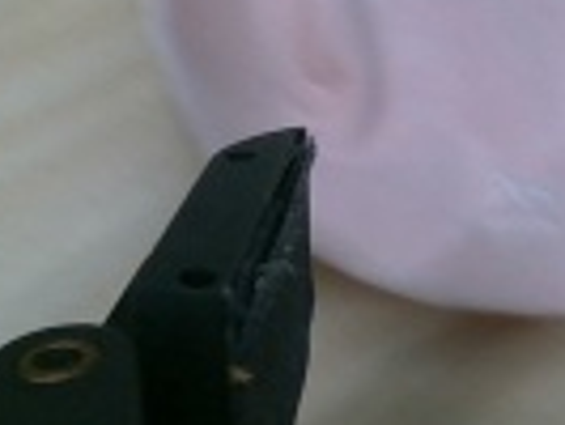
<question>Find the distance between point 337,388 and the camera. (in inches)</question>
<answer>5.6 inches.</answer>
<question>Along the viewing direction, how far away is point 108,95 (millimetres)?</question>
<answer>158 millimetres.</answer>
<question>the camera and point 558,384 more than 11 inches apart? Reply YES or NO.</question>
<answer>NO.</answer>
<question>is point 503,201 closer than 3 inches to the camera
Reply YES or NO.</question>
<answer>NO.</answer>
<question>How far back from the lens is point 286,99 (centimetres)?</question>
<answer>15.6 centimetres.</answer>
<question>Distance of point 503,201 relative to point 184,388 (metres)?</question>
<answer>0.087 metres.</answer>
